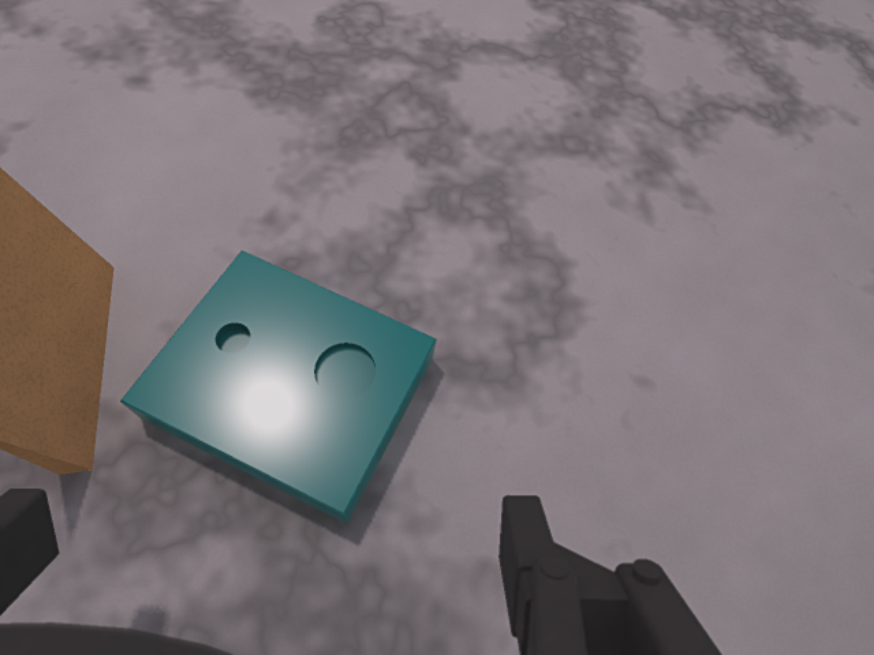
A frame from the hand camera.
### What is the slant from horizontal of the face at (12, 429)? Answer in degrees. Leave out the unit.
80

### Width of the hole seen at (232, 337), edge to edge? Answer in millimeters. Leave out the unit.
11

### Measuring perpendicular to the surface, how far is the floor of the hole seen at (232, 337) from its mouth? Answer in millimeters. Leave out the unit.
5

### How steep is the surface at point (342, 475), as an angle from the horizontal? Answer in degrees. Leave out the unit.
0

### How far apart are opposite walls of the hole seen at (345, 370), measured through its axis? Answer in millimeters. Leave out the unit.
19

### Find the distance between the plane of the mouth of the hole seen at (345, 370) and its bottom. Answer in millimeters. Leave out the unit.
3

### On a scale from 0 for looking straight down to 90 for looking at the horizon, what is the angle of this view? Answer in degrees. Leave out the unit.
28

